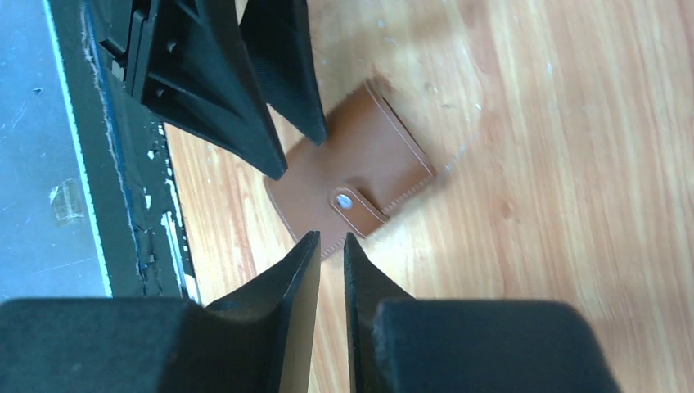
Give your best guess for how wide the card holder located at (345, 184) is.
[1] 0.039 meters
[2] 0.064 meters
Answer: [2] 0.064 meters
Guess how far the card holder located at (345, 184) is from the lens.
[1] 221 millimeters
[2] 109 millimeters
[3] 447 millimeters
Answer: [1] 221 millimeters
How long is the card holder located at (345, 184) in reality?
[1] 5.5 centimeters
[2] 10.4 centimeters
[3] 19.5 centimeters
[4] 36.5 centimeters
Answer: [2] 10.4 centimeters
